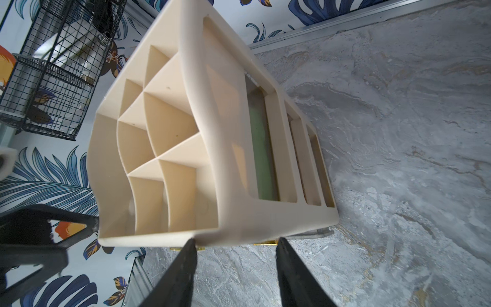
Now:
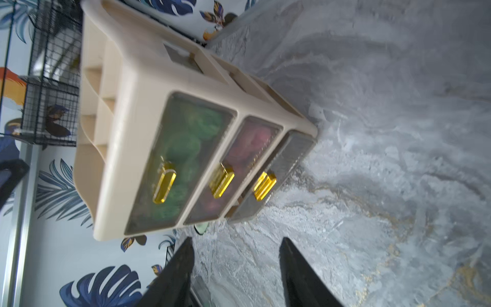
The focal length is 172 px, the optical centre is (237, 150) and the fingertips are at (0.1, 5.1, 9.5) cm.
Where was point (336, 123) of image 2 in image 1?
[329, 161]
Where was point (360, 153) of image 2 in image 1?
[346, 189]
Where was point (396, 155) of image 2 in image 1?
[374, 195]
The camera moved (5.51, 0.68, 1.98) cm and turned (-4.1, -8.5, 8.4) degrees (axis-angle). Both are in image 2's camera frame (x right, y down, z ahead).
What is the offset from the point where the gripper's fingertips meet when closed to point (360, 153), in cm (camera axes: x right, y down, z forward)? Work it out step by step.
Match in image 1: (346, 189)
Lens distortion: small
Without the rotation = (346, 189) rotated by (4.1, 8.5, -8.4) degrees = (389, 160)
Parallax in x = 389 - 360 = 29 px
Pixels from centre = 389 - 237 = 152 px
Depth = (focal length · move right - pixels from centre · move ahead) / parallax = (172 · 5.51 - 152 · 1.98) / 29 = (947.72 - 300.96) / 29 = 646.76 / 29 = 22.3 cm
Right of the camera = (x - centre x) · depth / focal length = (360 - 237) · 22.3 / 172 = 15.9 cm
Down from the camera = (y - centre y) · depth / focal length = (153 - 150) · 22.3 / 172 = 0.4 cm
From the fingertips = (right, down, depth) - fingertips = (15.9, 0.4, 22.3) - (0.1, 5.1, 9.5) = (15.8, -4.7, 12.8) cm
Between the fingers? no
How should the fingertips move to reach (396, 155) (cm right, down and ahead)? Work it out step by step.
Match in image 1: (374, 195)
Lens distortion: small
Without the rotation = (374, 195) rotated by (4.1, 8.5, -8.4) degrees = (425, 163)
Parallax in x = 425 - 396 = 29 px
Pixels from centre = 425 - 237 = 188 px
Depth = (focal length · move right - pixels from centre · move ahead) / parallax = (172 · 5.51 - 188 · 1.98) / 29 = (947.72 - 372.24) / 29 = 575.48 / 29 = 19.8 cm
Right of the camera = (x - centre x) · depth / focal length = (396 - 237) · 19.8 / 172 = 18.3 cm
Down from the camera = (y - centre y) · depth / focal length = (155 - 150) · 19.8 / 172 = 0.6 cm
From the fingertips = (right, down, depth) - fingertips = (18.3, 0.6, 19.8) - (0.1, 5.1, 9.5) = (18.2, -4.5, 10.3) cm
Between the fingers? no
